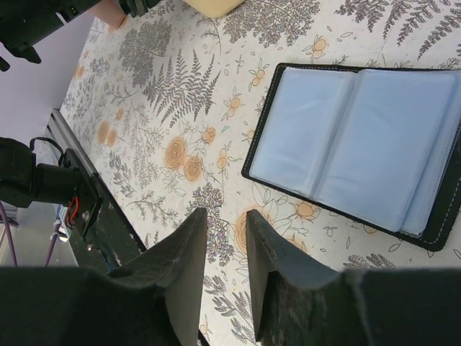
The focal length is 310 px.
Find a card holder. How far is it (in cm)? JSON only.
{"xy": [357, 149], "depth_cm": 20.4}
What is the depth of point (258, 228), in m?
0.112
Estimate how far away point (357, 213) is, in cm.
19.7
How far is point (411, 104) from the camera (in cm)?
18.6
